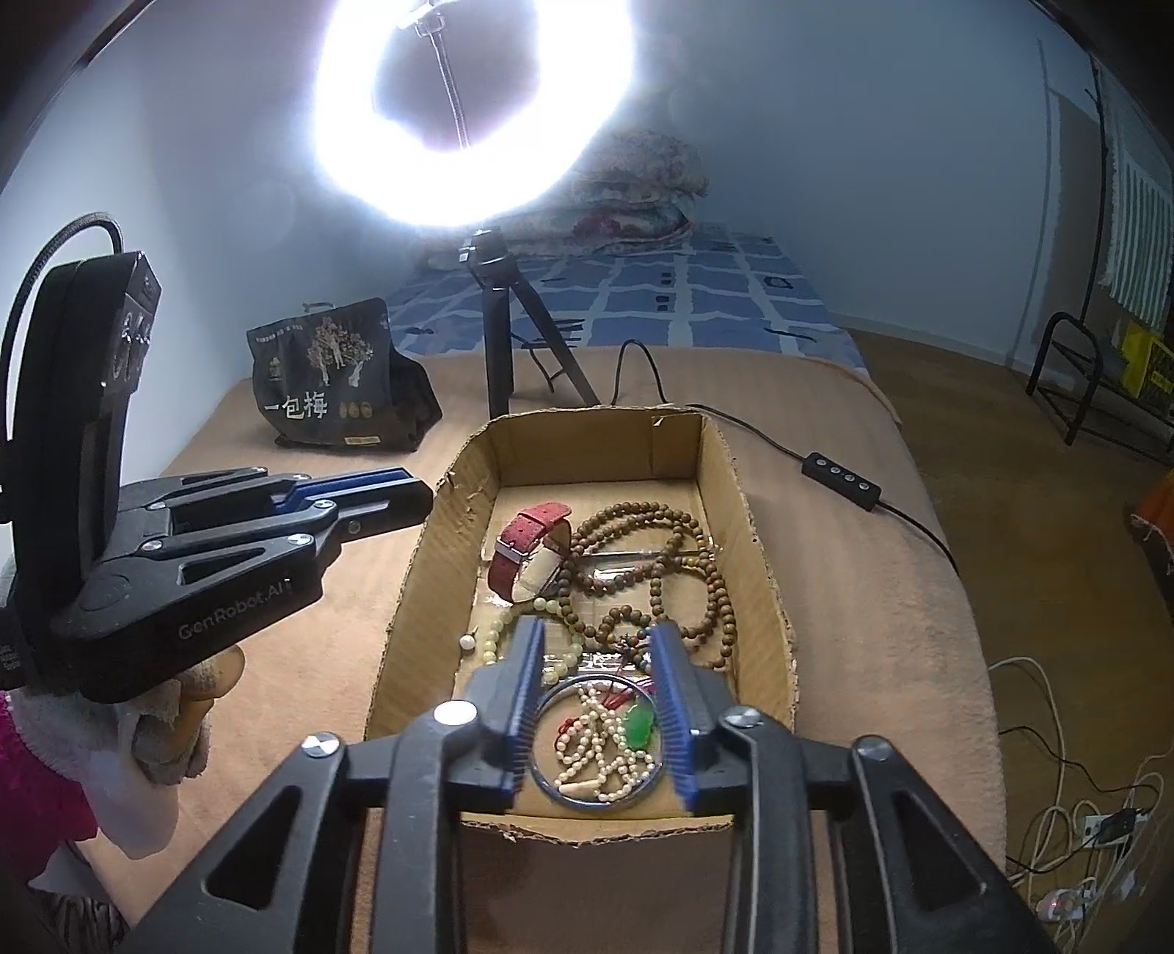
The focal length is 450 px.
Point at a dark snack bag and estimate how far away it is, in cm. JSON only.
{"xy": [332, 382], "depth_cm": 39.7}
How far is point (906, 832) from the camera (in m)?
0.047
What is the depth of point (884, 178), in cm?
95.4
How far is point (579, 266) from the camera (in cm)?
91.3
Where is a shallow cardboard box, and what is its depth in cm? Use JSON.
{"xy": [588, 459], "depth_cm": 33.8}
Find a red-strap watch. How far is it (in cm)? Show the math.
Position in the image: (532, 548)
Edge pixels: (501, 598), (559, 502)
Span in pixels = sqrt((559 - 501)^2 + (598 - 502)^2) = 112 px
True span ≈ 6.3 cm
Depth = focal length * true span / span in pixels = 450 * 6.3 / 112 = 25.3 cm
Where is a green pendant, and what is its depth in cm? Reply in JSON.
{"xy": [637, 723], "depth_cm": 20.6}
